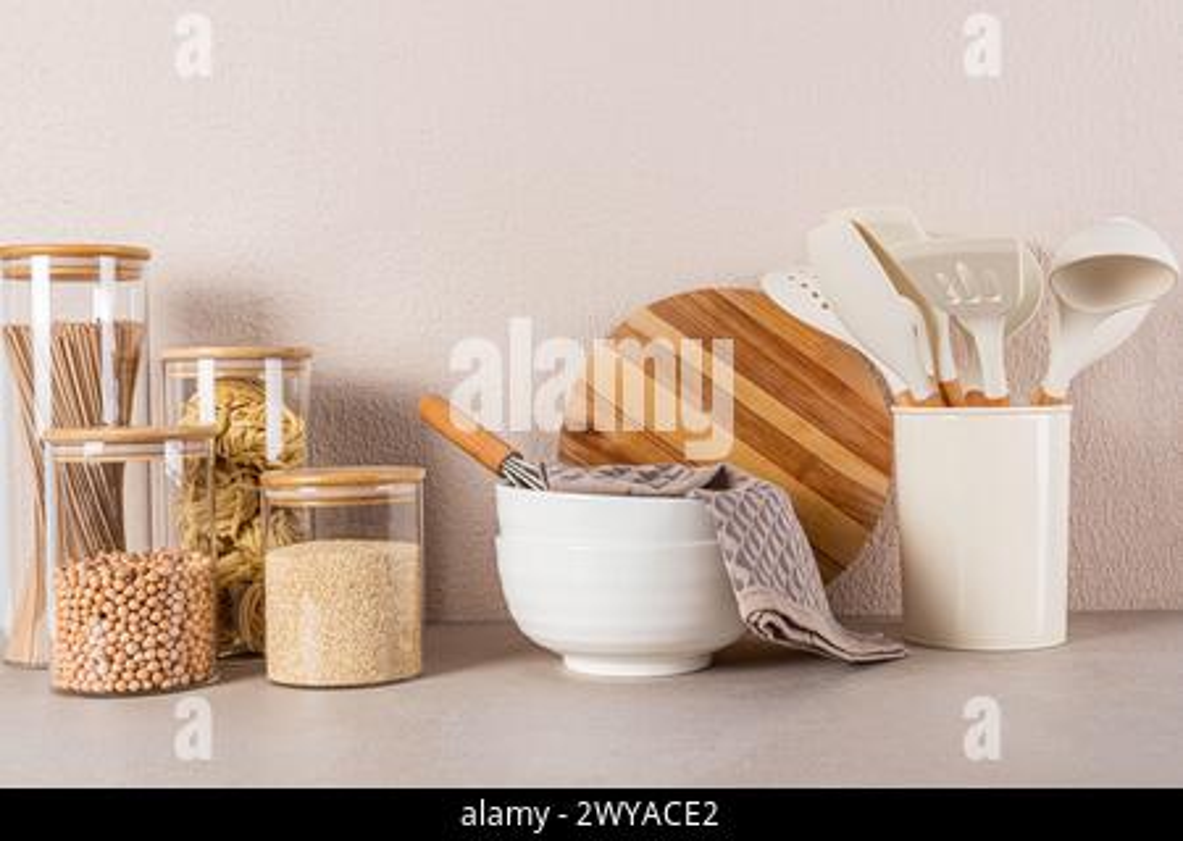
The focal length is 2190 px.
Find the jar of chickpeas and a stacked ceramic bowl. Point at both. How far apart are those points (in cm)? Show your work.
Jar of chickpeas: pixel (130, 558), depth ≈ 133.7 cm
Stacked ceramic bowl: pixel (616, 582), depth ≈ 131.2 cm
Difference in the image plane ≈ 29.7 cm
Depth difference = 133.7 − 131.2 = 2.5 cm
Total distance = √(difference in the image plane² + depth difference²) = √(29.7² + 2.5²) = 29.8 cm
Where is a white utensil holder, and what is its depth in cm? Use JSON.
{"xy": [984, 526], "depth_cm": 140.0}
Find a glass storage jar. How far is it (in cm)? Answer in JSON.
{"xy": [240, 458], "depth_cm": 142.3}
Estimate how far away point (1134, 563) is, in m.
1.557
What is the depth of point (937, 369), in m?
1.438
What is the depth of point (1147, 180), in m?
1.556
